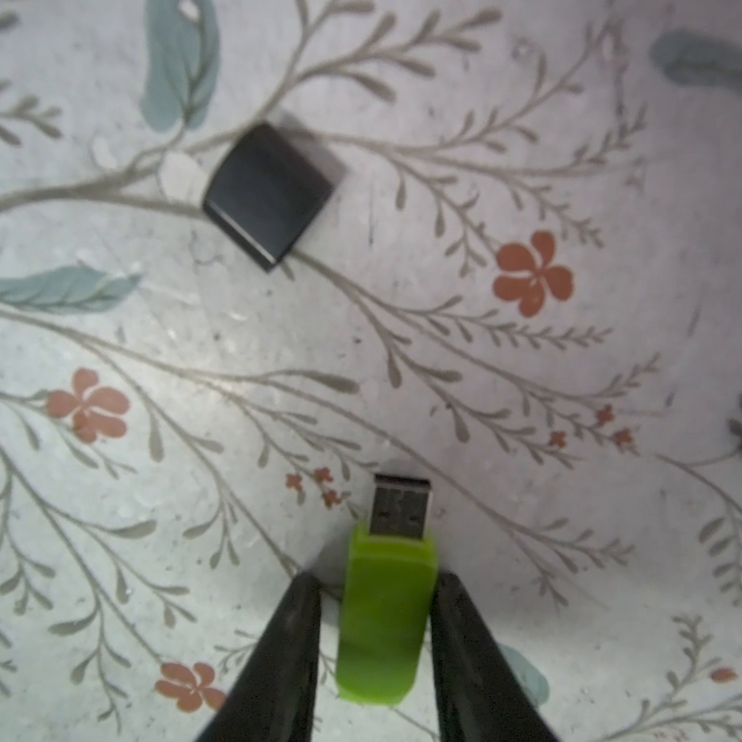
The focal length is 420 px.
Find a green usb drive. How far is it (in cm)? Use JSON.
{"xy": [394, 552], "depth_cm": 8.6}
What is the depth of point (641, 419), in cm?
8.4
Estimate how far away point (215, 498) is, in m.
0.089
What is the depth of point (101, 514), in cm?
9.1
